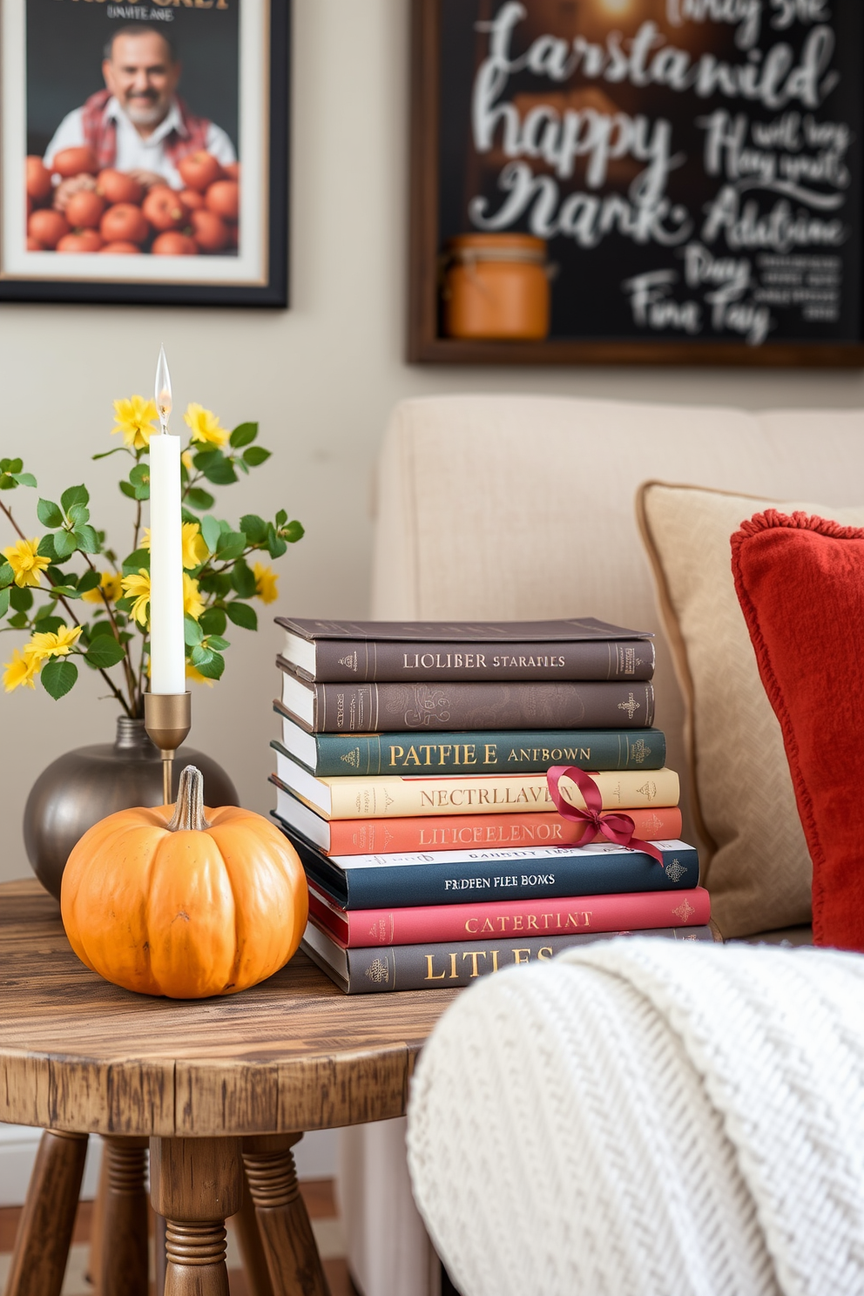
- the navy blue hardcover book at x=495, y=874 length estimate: 0.236 m
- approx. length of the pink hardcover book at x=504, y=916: 0.238 m
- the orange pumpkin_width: 0.139 m
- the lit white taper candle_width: 0.018 m
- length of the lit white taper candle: 0.201 m
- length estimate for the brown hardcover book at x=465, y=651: 0.233 m
